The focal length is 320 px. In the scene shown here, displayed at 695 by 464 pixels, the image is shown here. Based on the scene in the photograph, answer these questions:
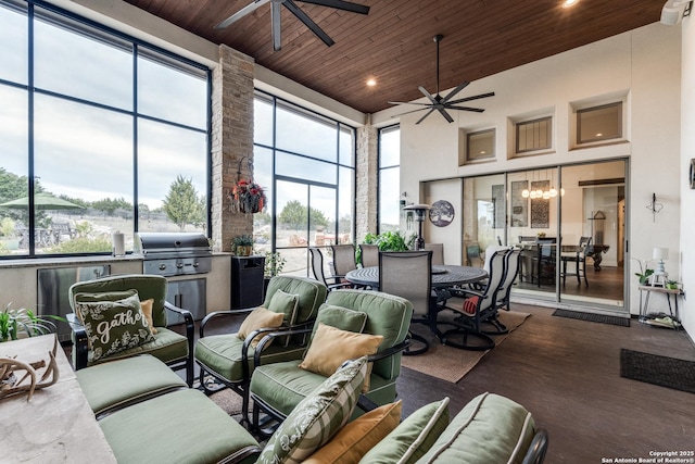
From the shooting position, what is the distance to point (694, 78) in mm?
3572

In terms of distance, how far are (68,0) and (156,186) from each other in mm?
2309

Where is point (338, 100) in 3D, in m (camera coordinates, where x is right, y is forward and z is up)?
(-0.21, 7.12, 2.95)

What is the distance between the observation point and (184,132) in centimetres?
492

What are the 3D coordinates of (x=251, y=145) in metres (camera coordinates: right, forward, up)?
(-1.62, 5.34, 1.46)

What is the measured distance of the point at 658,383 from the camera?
264cm

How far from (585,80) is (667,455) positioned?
5340 millimetres

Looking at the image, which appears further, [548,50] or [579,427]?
[548,50]

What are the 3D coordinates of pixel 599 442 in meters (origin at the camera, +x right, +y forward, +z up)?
(1.52, 1.91, -1.27)

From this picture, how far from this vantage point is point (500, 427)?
750mm

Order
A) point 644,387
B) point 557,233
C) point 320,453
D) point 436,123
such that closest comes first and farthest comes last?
point 320,453
point 644,387
point 557,233
point 436,123

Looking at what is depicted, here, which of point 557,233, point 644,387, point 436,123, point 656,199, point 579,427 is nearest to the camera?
point 579,427

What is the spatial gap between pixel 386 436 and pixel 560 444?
1.65m

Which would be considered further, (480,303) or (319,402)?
(480,303)

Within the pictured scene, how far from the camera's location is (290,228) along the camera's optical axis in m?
6.37

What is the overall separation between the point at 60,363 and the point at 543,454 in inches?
77.8

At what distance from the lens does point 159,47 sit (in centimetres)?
462

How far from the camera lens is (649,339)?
3713 mm

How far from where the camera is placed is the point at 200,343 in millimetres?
2336

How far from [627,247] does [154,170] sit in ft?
23.4

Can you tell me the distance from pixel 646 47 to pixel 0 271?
8.45 metres

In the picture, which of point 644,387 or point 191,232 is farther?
point 191,232

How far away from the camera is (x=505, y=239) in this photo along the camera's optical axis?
19.8ft
